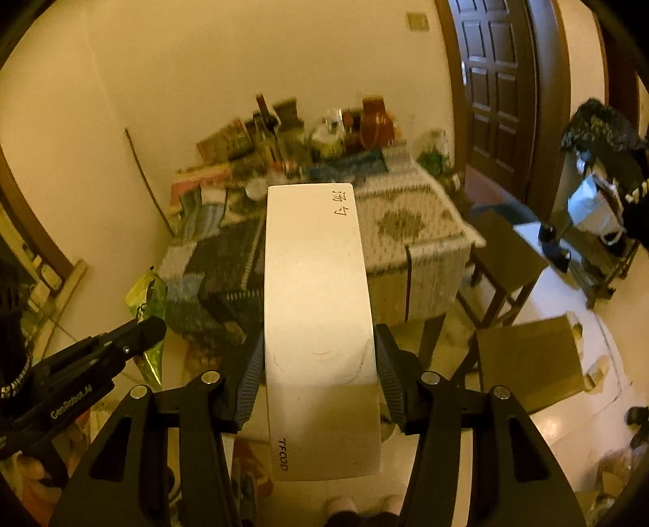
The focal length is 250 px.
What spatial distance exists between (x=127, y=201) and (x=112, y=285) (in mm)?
395

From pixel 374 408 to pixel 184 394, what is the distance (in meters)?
0.076

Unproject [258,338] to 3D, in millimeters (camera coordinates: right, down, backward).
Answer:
(-25, 30, -103)

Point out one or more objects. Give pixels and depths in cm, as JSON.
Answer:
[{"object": "long white packet", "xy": [321, 324], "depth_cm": 11.1}]

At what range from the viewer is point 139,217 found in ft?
3.106

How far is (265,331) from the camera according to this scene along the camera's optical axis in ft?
0.354

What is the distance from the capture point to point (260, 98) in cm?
68.2

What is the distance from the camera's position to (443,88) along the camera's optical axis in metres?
0.732

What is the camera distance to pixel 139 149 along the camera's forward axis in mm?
875

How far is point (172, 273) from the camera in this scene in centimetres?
56.3

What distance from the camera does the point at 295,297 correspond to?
114 mm

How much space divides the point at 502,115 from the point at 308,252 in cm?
196.4

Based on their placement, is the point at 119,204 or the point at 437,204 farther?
the point at 119,204

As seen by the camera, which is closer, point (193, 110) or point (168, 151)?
point (193, 110)

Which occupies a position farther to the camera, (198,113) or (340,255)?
(198,113)

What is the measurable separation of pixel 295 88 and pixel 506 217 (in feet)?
4.889

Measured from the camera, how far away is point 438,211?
46.4 cm

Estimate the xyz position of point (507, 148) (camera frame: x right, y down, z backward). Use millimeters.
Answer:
(1368, -868, -1251)
